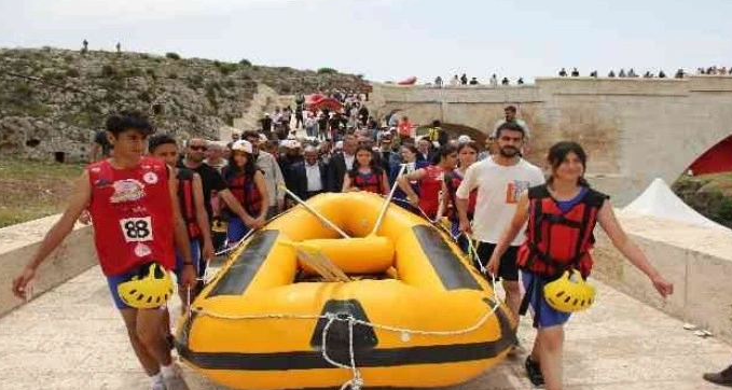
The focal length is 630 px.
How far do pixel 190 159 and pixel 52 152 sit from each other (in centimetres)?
2234

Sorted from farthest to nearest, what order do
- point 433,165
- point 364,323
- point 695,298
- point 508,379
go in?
point 433,165, point 695,298, point 508,379, point 364,323

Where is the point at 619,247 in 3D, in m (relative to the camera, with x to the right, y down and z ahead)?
(1.33, 0.27, 3.31)

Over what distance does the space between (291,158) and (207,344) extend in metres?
5.36

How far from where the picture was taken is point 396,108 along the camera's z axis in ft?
79.1

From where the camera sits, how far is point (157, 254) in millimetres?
3359

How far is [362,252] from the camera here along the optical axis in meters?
4.52

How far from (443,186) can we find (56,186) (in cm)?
1440

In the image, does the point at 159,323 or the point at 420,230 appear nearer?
the point at 159,323

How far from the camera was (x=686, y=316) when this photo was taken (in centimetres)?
520

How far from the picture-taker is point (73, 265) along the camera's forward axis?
697cm

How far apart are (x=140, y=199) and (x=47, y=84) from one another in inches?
1108

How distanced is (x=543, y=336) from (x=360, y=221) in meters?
2.46

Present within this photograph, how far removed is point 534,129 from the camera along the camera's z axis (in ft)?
85.5

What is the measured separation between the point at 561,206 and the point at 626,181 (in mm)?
26777

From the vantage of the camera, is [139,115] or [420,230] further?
[420,230]

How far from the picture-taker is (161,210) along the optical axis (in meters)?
3.39

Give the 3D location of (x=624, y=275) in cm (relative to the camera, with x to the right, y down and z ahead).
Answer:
(262, 81, 636)

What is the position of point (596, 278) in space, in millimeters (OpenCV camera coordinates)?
(2532, 917, 6912)

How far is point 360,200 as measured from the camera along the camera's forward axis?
562 cm

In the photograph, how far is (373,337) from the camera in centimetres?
310

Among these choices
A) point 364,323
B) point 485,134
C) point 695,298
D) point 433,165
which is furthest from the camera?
point 485,134

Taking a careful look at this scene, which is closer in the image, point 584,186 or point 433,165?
point 584,186
